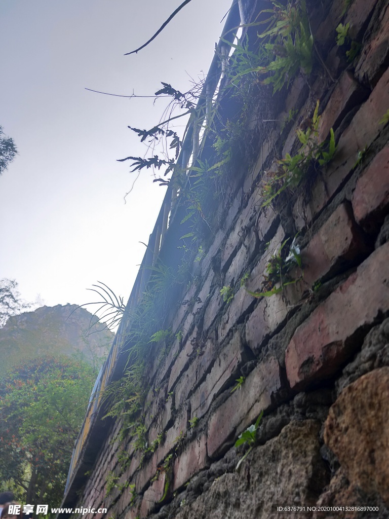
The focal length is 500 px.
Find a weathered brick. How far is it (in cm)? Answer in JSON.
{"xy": [251, 286], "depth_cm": 83.6}
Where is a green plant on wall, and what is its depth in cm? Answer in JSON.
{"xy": [300, 162], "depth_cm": 71.7}
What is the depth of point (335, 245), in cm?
63.4
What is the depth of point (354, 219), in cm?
61.5
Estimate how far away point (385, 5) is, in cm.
63.9
